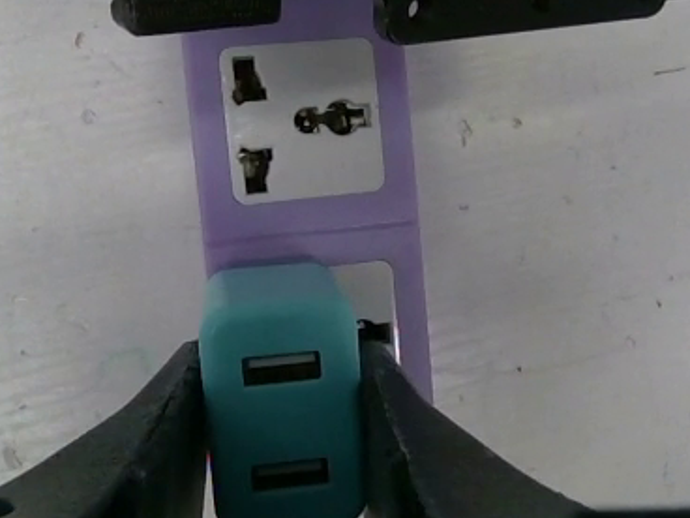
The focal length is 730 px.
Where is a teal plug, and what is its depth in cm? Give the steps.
Pixel: (282, 417)
Edge pixels: (205, 406), (360, 393)
Size in pixels = sqrt((360 - 205)^2 + (406 - 393)^2) = 156 px
True size: about 2.6 cm
Distance from the camera = focal length * true size / size in pixels = 730 * 2.6 / 156 = 12.2 cm
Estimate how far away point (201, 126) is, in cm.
15.6
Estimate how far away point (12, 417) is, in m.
0.183
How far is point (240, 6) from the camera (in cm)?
9.9
